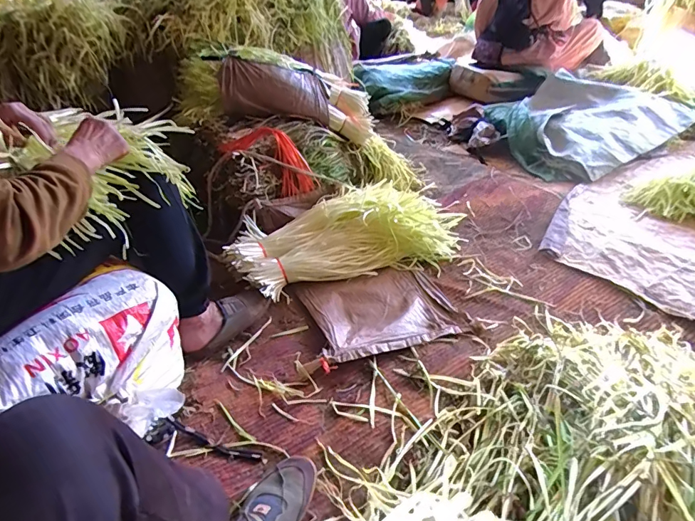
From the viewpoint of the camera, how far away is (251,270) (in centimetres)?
106.6

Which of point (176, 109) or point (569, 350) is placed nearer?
point (569, 350)

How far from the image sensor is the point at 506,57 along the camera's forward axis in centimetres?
233.8

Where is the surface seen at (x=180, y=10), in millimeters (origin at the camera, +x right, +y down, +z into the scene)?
(-570, -850, 1414)

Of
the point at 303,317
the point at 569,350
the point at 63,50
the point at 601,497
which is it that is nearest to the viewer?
the point at 601,497

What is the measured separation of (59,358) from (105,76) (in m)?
1.13

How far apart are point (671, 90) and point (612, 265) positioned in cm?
129.2

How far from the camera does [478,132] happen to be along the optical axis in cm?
188.2

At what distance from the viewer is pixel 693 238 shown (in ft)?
4.04

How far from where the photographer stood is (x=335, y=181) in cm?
131.6

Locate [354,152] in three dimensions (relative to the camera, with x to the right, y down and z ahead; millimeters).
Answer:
(22, -358, 1409)

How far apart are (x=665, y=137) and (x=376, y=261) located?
138.1 cm

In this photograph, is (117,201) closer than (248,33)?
Yes

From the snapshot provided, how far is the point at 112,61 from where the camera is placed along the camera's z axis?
1.36m

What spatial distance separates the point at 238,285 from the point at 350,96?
80.2 cm

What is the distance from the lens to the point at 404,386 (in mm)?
856

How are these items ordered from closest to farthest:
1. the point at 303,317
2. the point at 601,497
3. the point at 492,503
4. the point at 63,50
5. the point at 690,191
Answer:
the point at 601,497, the point at 492,503, the point at 303,317, the point at 63,50, the point at 690,191

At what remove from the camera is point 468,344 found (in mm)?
947

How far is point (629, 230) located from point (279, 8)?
1.45 metres

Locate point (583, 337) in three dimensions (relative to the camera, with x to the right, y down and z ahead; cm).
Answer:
(50.0, 16.3, 92.4)

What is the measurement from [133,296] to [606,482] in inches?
30.40

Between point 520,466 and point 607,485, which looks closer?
point 607,485

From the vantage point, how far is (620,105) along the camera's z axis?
6.048ft
